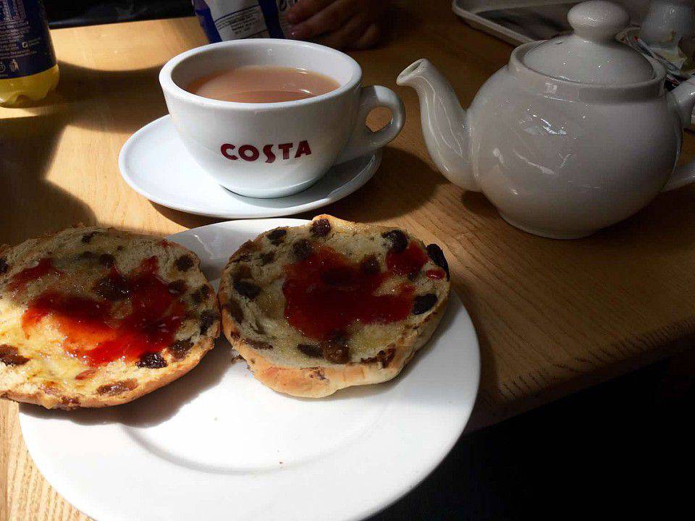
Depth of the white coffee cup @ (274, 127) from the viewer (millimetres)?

About 426 mm.

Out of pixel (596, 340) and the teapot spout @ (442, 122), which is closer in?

Looks like pixel (596, 340).

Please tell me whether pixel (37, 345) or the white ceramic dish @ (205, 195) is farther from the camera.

The white ceramic dish @ (205, 195) is farther.

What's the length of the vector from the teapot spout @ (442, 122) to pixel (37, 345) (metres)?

approx 0.246 m

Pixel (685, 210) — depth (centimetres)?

48.3 cm from the camera.

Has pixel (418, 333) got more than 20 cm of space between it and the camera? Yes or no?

Yes

